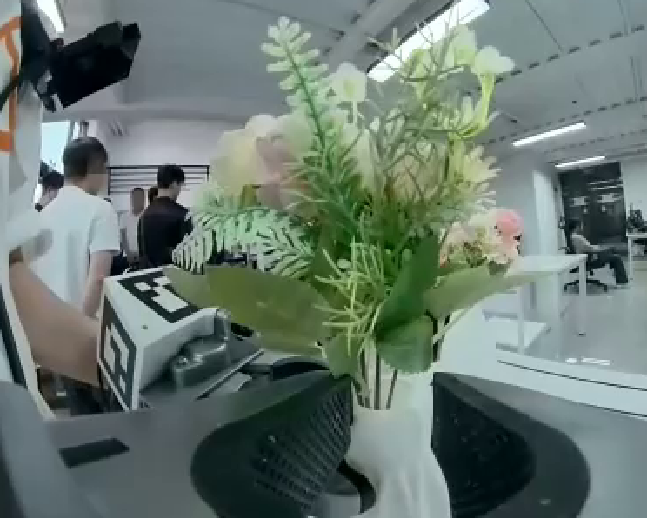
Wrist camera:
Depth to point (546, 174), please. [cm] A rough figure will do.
About 342 centimeters.
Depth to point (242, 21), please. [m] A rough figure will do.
About 1.71 meters.
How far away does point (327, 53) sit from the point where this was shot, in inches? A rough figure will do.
About 84 inches.
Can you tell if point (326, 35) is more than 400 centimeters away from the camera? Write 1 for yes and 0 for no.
0
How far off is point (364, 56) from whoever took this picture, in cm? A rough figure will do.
About 216 centimeters.
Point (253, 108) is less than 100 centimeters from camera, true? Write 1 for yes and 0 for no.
0
